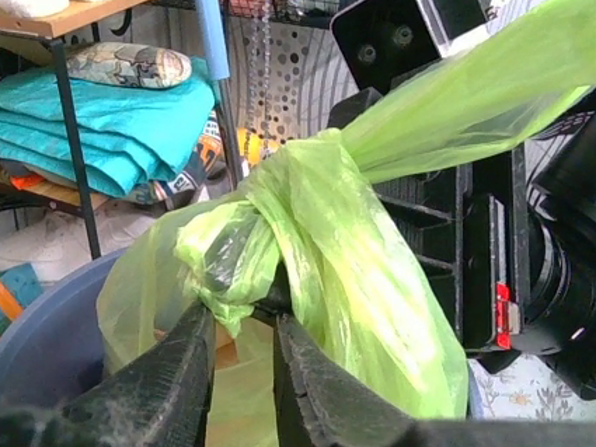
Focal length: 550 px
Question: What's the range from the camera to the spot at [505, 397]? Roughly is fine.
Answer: ~61cm

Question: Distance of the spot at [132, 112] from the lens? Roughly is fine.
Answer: ~53cm

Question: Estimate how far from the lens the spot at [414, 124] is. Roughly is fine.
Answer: ~15cm

